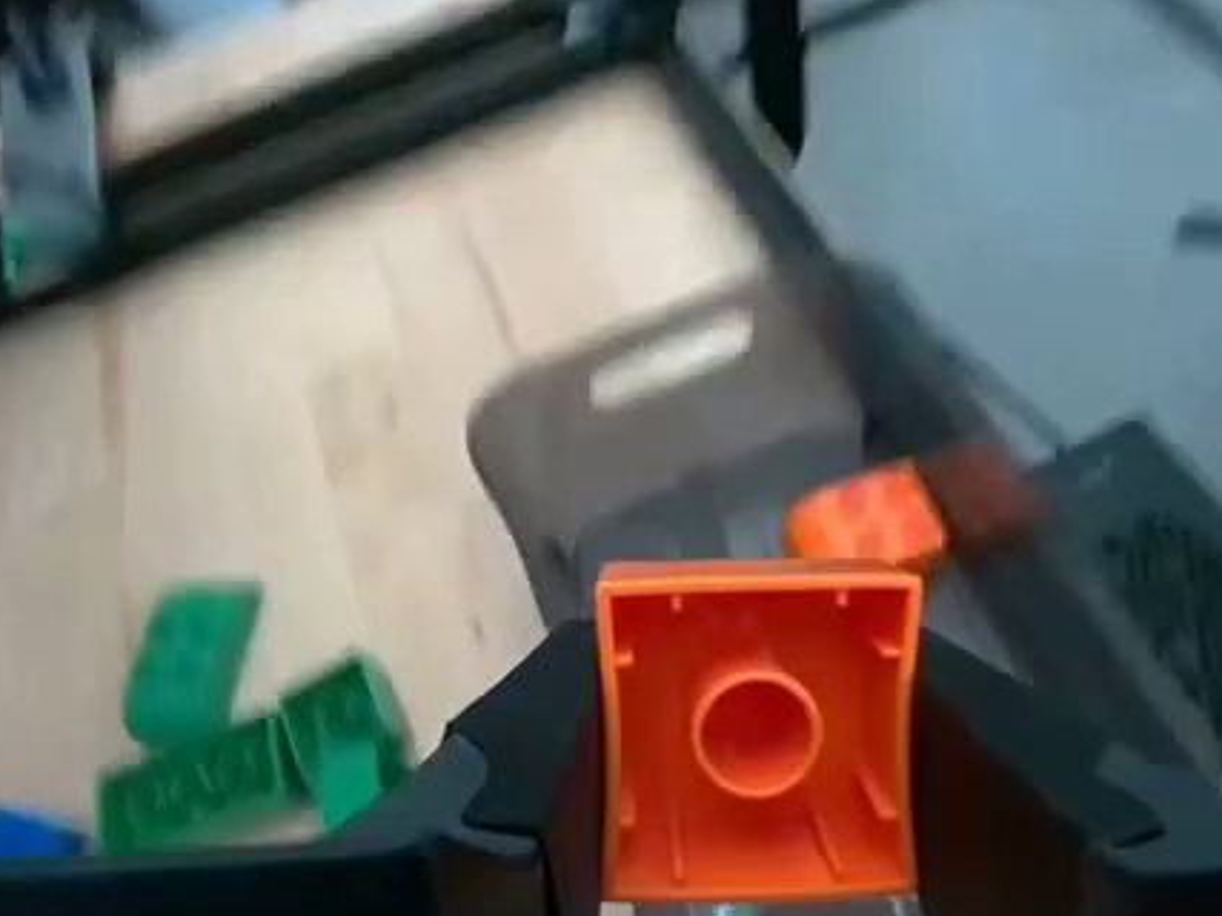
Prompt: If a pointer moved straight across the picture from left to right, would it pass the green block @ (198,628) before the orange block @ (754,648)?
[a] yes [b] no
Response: [a]

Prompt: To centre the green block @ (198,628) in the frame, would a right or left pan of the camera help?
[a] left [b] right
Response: [a]

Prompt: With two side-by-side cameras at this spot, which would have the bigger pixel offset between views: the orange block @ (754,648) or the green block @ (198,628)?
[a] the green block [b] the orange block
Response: [b]

